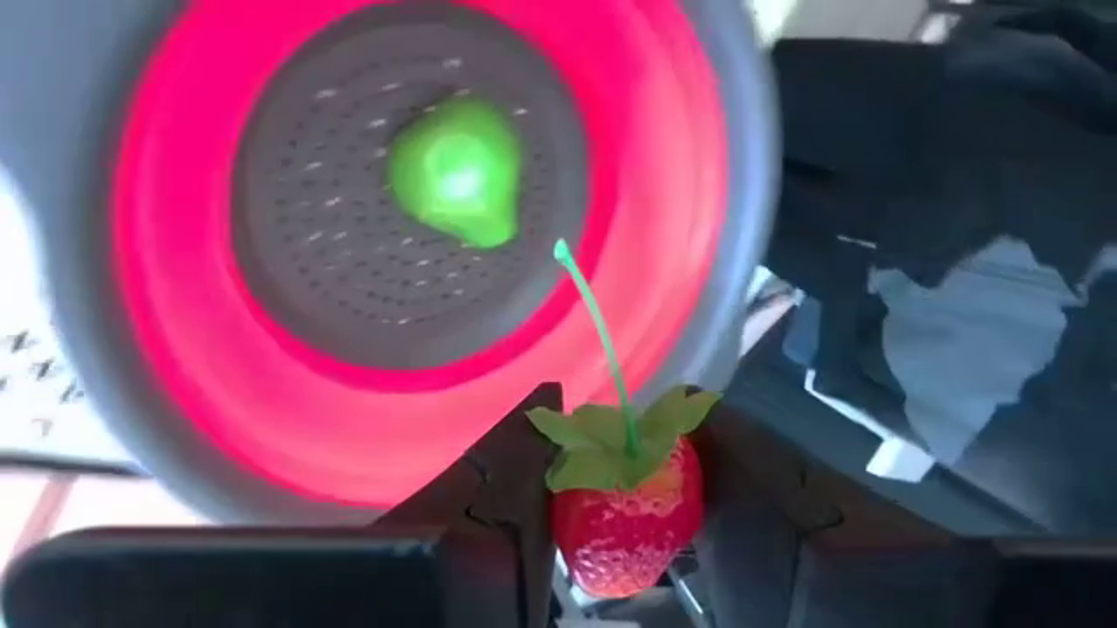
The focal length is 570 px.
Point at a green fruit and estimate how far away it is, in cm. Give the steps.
Position in the image: (458, 170)
Opposite edges: (449, 233), (460, 97)
Size in the image = √((460 − 449)² + (233 − 97)²) = 136 px
Physical size ≈ 4.9 cm
Depth = focal length × physical size / size in the image = 570 × 4.9 / 136 = 20.5 cm
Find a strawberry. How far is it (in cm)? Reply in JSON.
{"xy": [623, 506], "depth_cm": 8.1}
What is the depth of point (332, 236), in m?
0.21
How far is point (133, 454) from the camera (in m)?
0.13
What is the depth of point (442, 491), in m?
0.07
